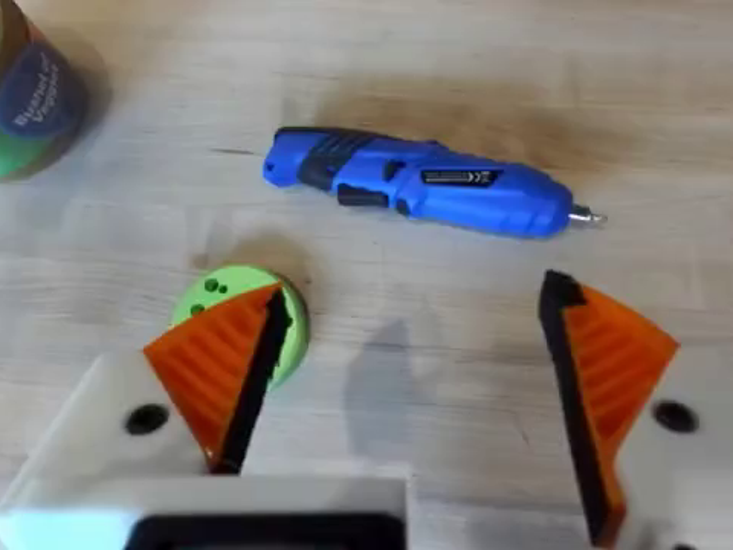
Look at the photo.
When you look at this photo, can you tell me which of the two, pixel <252, 225> or the screwdriver @ <419, 182>, is positioned farther away from the camera that took it? Tell me briefly.
=> Comparing the screwdriver @ <419, 182> and pixel <252, 225>, the more distant object is pixel <252, 225>.
Any idea how far pixel <581, 98> is from the screwdriver @ <419, 182> in cm? No need to be exact. Tell me briefly.
=> Pixel <581, 98> and the screwdriver @ <419, 182> sit about 15 centimeters from each other.
What's the distance from my viewpoint to pixel <613, 60> in cm? No need to be exact. Tell me briefly.
=> The estimated depth of pixel <613, 60> from the camera is 41 centimeters.
Please tell me whether pixel <23, 393> or pixel <523, 486> is farther from the camera. Tell me briefly.
=> Of pixel <23, 393> and pixel <523, 486>, the one farther from the camera is pixel <23, 393>.
